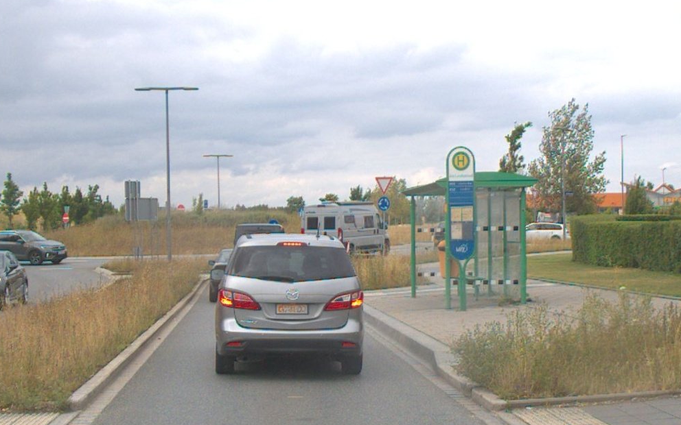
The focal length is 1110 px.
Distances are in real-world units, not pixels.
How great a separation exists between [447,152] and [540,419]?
38.4ft

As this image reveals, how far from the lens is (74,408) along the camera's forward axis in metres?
9.89

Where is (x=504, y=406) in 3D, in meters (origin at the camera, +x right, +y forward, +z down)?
(1.49, 10.06, 1.68)

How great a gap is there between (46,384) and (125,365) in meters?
2.95

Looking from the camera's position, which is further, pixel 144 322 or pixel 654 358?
pixel 144 322

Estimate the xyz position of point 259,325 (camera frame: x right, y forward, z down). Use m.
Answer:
(-0.90, 12.19, 1.19)

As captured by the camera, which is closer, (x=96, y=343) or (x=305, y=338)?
(x=305, y=338)

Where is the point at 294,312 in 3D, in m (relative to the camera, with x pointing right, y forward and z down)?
(-0.51, 12.21, 1.06)

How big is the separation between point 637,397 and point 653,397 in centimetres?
15

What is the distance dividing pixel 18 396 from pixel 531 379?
4761 mm

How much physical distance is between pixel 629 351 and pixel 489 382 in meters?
1.41

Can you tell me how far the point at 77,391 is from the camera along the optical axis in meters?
10.4

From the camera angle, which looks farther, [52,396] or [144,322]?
[144,322]

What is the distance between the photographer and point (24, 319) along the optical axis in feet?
51.9

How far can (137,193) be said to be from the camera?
45368 millimetres

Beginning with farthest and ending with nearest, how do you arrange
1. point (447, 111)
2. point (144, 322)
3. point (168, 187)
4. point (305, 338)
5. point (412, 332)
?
point (168, 187), point (447, 111), point (144, 322), point (412, 332), point (305, 338)

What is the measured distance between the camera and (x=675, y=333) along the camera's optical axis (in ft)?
40.7

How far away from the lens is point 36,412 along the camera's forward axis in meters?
9.68

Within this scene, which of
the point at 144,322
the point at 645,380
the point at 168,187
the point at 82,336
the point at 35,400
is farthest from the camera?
the point at 168,187

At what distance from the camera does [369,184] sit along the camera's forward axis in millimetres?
46197

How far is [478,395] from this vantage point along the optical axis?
1091cm

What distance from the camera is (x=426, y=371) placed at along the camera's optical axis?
13.4m

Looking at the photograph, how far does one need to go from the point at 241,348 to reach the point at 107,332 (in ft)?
14.8
